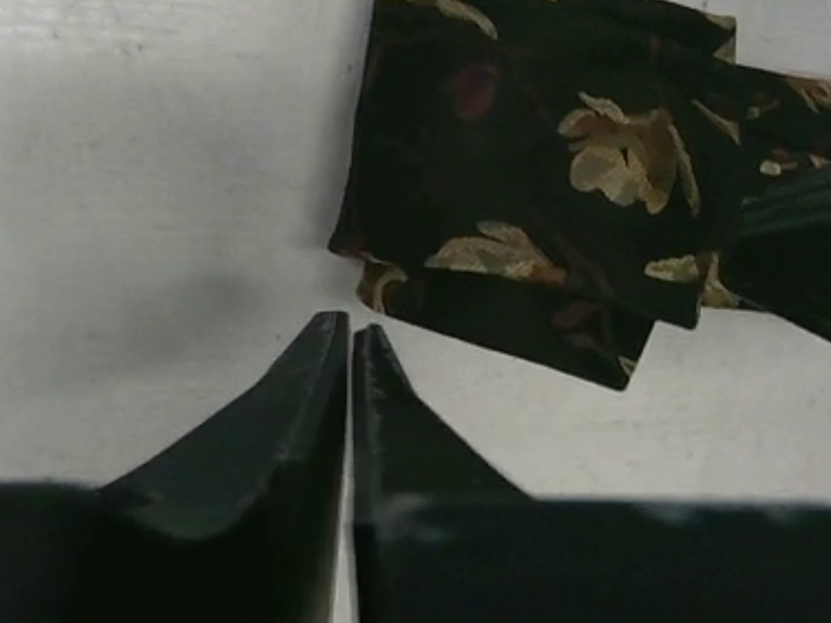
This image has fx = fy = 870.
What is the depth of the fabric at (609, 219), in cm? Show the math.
Actual span ≈ 7.7 cm
Endpoints: (563, 369), (678, 4)
Apparent span = √((678 - 563)² + (369 - 4)²) = 383 px
Distance = focal length · actual span / apparent span = 870 · 7.7 / 383 = 17.5 cm
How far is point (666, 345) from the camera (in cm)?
25.9
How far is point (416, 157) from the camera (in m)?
0.175
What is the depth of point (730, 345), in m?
0.268
